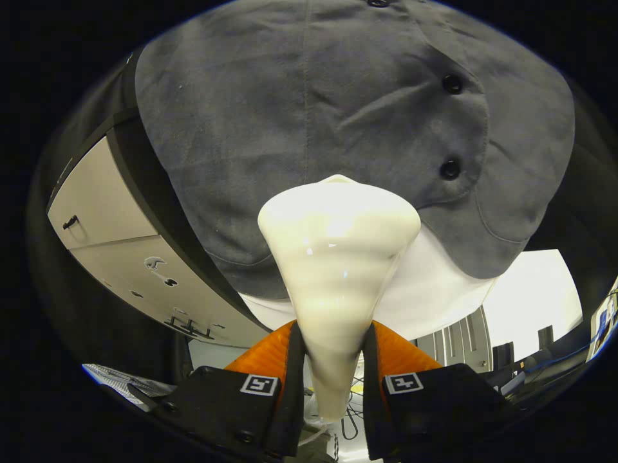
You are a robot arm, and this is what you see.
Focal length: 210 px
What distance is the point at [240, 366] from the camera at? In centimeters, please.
7.8 cm.
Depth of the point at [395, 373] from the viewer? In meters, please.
0.065 m.
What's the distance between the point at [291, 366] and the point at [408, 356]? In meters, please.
0.058 m.
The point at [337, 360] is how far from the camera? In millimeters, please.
103 mm.
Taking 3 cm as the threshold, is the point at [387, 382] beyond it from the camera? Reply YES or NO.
YES.
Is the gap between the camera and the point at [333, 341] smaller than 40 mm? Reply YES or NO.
NO.
